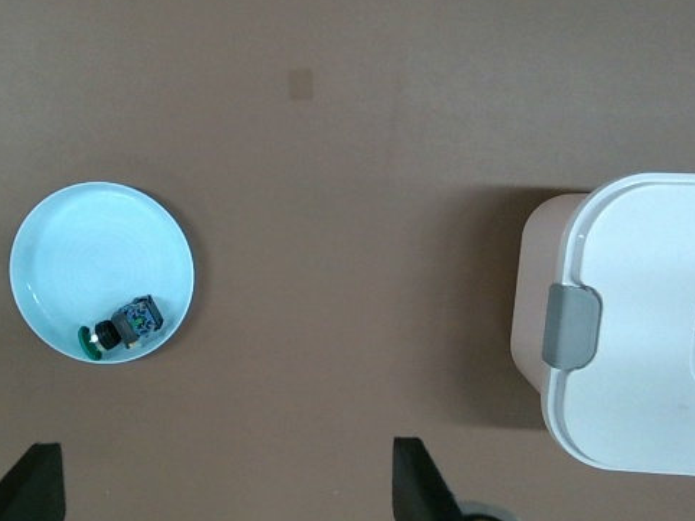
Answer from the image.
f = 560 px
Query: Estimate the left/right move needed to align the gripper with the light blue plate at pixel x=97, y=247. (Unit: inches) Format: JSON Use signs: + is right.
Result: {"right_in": -6.4}
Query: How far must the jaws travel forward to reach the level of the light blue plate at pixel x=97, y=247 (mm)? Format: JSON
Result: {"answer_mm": 407}
